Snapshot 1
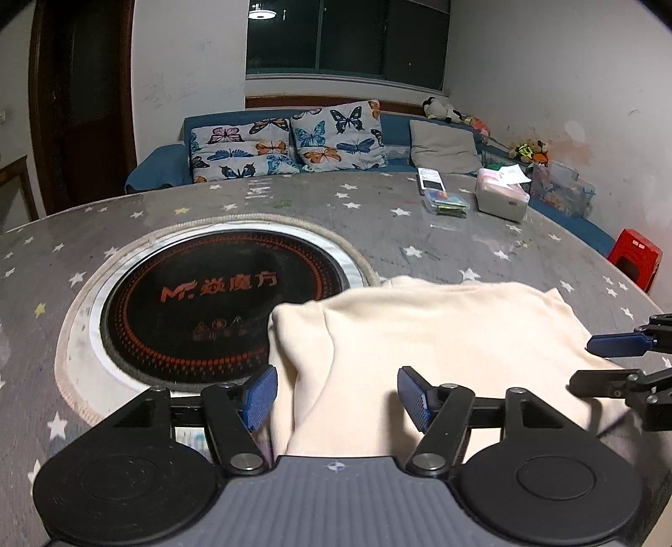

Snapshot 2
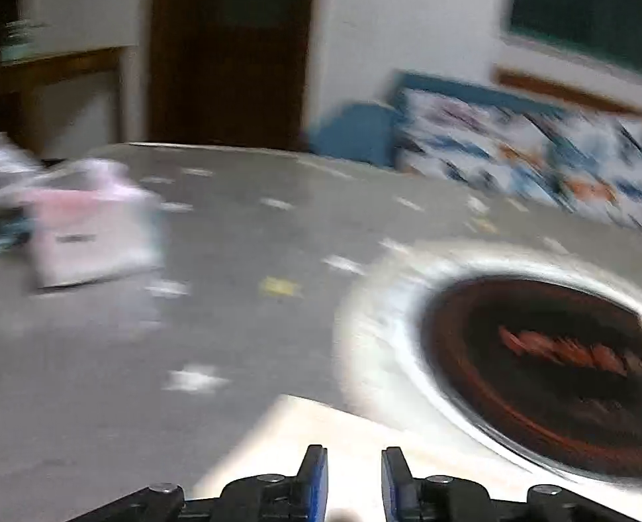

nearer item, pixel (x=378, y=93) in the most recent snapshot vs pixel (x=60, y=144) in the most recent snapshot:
pixel (x=378, y=93) in the most recent snapshot
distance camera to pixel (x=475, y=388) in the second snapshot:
241 millimetres
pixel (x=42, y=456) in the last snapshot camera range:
181 millimetres
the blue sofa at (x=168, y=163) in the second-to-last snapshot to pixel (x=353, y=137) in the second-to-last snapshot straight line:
1135 millimetres
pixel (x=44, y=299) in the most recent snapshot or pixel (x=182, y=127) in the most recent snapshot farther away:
pixel (x=182, y=127) in the most recent snapshot
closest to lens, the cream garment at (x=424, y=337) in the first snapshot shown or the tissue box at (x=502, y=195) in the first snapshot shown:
the cream garment
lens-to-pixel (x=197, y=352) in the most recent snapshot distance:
253 millimetres
